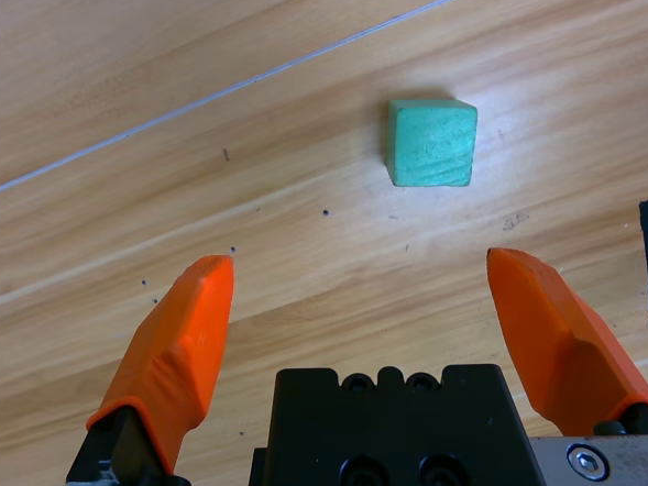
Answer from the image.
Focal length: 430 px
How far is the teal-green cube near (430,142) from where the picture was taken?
216 millimetres
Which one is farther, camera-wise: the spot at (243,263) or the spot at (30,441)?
the spot at (30,441)
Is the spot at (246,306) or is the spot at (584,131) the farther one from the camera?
the spot at (246,306)
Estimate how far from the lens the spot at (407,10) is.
229 millimetres
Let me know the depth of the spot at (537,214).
273 millimetres
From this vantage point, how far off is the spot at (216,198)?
276 millimetres
